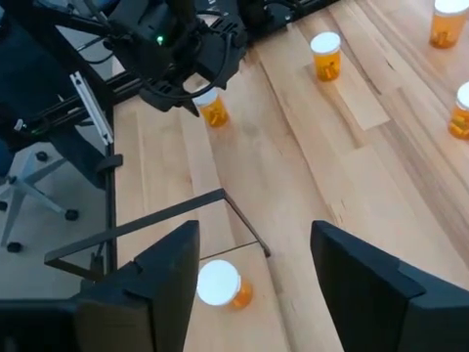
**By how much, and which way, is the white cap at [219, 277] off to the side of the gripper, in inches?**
Estimate: 0.8 inches to the left.

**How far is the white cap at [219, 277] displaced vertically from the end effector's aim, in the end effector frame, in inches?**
Roughly 5.9 inches down.

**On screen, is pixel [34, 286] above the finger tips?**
No.

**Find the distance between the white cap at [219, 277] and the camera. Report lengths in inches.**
That's 12.6 inches.

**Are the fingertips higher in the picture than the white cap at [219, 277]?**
Yes.

